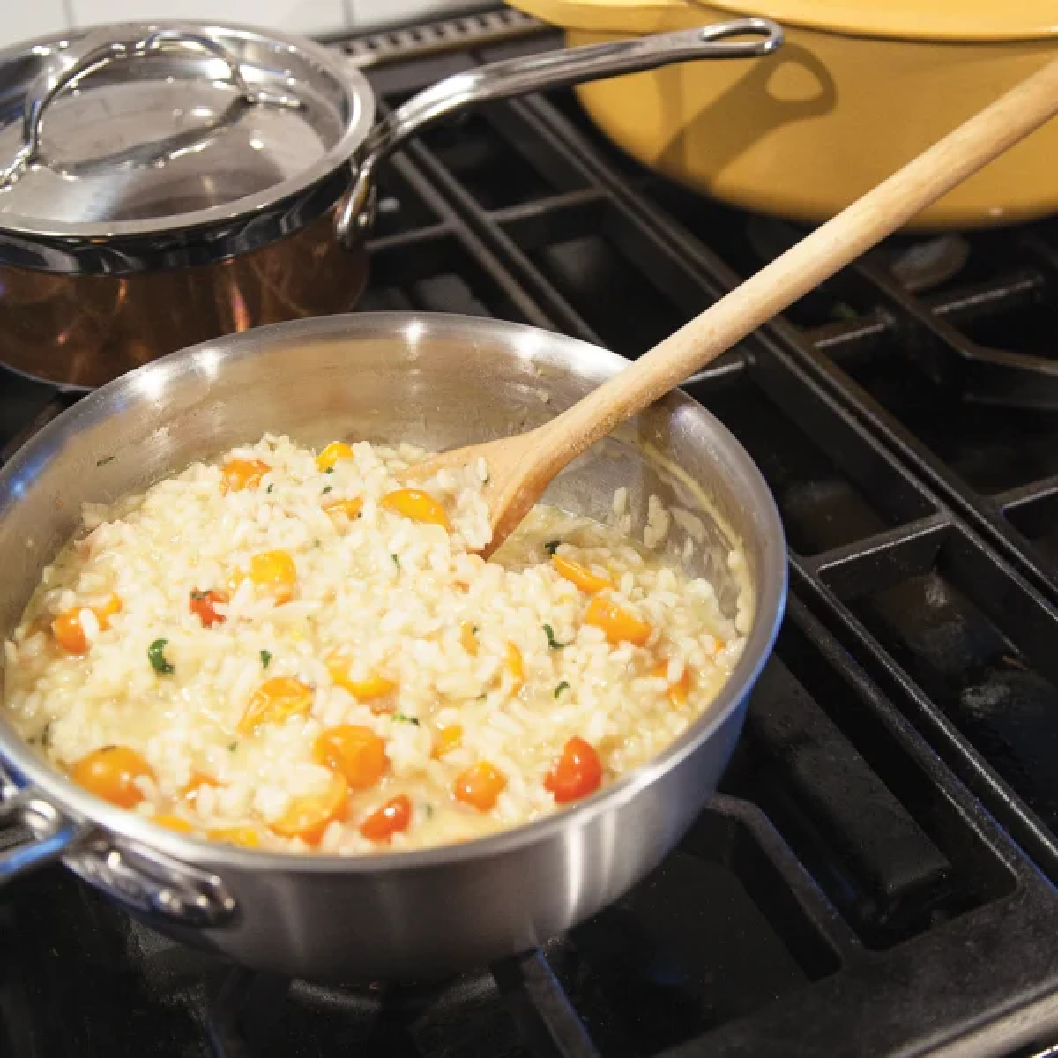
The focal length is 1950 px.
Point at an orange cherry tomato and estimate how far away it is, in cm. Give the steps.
Location: (113, 774)
Opposite edges: (73, 767), (152, 778)
Span in pixels = √((152 − 73)² + (778 − 767)²) = 80 px
Actual span ≈ 2.4 cm
Distance = focal length × actual span ÷ span in pixels = 1950 × 2.4 ÷ 80 = 58.5 cm
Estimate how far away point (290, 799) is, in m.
0.582
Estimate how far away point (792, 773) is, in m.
0.627
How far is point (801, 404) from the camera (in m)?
0.761
